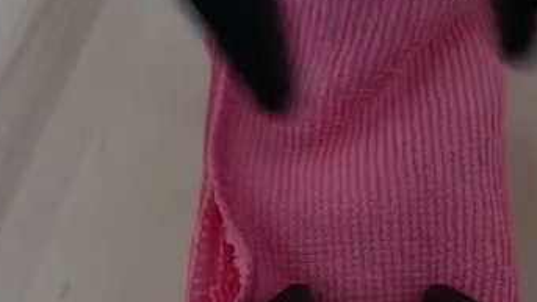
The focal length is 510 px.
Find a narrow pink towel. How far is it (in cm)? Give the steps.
Location: (367, 205)
Endpoints: (202, 186), (508, 212)
Size in the image = √((508 - 202)² + (212 - 186)²) = 307 px
Physical size ≈ 7.4 cm
Depth = focal length × physical size / size in the image = 510 × 7.4 / 307 = 12.3 cm
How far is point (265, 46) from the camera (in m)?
0.07
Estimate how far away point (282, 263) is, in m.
0.12
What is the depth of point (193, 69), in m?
0.16
